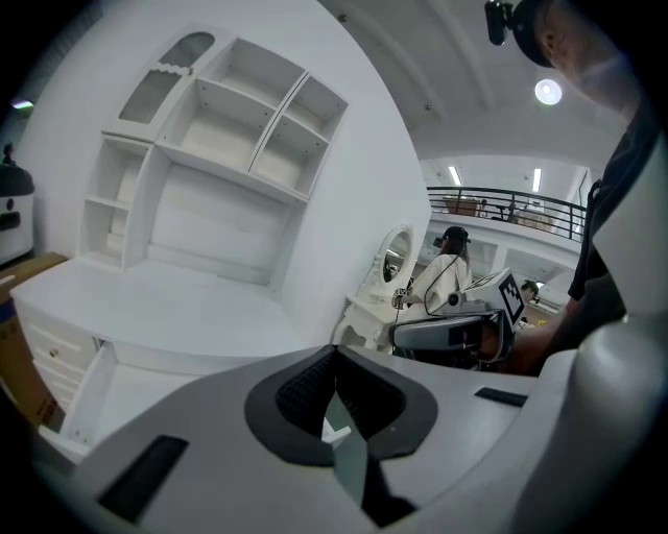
Prompt: So how far away from us is pixel (205, 194) in this picture?
Response: 60.7 centimetres

Prompt: does pixel (379, 201) exceed 250 centimetres in distance from the camera
Response: No

Prompt: What's nearer the camera in this picture, pixel (355, 305) or pixel (435, 180)?
Response: Pixel (355, 305)

Prompt: How far does the camera sit from pixel (387, 372)?
Response: 6.8 centimetres

Prompt: So how far away from us is pixel (245, 144) in this picture?
Response: 63.1 centimetres

Prompt: quick q: pixel (228, 301) under 100 centimetres from the cam?
Response: Yes

